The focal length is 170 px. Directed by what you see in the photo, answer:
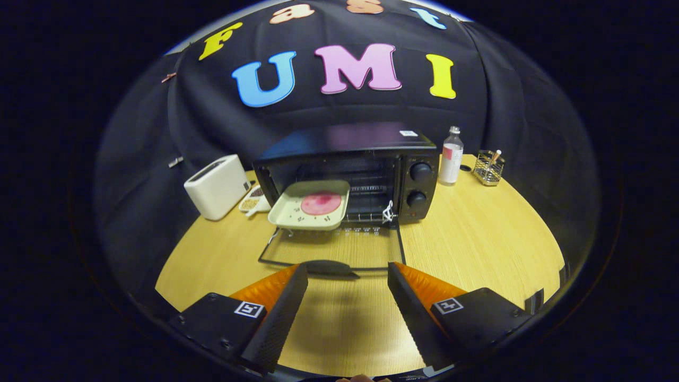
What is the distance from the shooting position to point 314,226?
0.275m

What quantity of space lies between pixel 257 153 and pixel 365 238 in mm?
709

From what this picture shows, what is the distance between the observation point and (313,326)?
7.62 inches

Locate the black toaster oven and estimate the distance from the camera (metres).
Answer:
[350, 175], 0.458 metres

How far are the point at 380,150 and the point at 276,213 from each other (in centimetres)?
22.2

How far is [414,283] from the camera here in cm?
10.3

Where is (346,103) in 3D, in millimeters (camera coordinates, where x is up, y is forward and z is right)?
(467, 648, 7)

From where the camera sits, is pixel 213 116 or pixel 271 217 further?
pixel 213 116

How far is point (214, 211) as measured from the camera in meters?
0.436

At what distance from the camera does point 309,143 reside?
316 millimetres

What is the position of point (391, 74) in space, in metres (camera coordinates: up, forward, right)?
(0.625, 0.556, 0.208)

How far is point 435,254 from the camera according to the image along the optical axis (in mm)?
279

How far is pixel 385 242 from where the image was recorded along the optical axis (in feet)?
1.096

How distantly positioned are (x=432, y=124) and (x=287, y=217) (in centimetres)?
80.0

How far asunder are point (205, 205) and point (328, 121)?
61.6cm

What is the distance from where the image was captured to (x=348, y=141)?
0.975 feet

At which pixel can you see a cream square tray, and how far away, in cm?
(310,204), 32.4 cm

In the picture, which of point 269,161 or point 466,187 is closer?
point 269,161

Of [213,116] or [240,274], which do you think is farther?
[213,116]
